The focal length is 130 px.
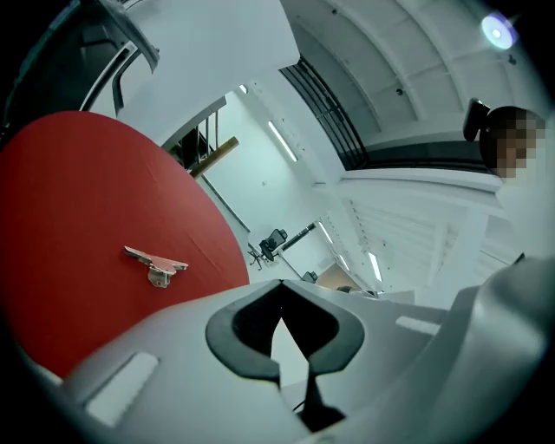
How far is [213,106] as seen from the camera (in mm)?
766

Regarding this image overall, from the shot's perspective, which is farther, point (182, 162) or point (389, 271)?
point (389, 271)

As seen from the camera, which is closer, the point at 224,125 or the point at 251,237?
the point at 224,125

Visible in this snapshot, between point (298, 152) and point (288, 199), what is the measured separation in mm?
1295

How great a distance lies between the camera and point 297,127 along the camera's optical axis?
7.076 ft

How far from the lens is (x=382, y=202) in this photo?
1705 mm

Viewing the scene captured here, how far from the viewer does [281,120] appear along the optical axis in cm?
252.3

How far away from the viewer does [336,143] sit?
2.470 m

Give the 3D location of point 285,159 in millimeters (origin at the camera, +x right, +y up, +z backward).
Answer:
(187, 1615, -3306)

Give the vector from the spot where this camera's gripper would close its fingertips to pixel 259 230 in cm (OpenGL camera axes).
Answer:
(-57.1, -24.1, -372.3)

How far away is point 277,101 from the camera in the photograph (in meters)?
1.980

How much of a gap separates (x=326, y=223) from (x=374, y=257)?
2.520 meters

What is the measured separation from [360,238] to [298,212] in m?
1.909

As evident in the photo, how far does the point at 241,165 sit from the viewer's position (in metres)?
3.148

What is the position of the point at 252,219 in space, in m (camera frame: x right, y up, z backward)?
(-0.742, 0.014, -3.690)

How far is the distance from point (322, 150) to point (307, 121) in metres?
0.613

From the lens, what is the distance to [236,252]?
0.671 meters

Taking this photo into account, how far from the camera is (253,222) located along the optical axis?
3.718 m

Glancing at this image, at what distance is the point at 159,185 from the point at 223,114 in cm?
343.0

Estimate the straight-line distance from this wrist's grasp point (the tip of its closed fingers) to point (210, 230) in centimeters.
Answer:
57.8

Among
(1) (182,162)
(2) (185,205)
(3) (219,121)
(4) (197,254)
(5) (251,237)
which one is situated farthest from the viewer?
(5) (251,237)

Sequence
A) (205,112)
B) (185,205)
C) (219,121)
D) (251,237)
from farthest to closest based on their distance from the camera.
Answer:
1. (251,237)
2. (219,121)
3. (205,112)
4. (185,205)

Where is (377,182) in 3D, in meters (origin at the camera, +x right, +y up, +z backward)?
(1.507, 0.577, -1.677)

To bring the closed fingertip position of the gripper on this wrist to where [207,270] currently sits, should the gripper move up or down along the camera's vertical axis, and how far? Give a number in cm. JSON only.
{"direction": "down", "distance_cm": 11.6}

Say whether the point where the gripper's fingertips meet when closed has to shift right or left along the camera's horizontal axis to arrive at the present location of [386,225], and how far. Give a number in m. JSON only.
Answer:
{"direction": "right", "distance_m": 2.122}

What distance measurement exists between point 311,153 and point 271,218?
203.5 cm

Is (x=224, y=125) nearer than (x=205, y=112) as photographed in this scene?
No
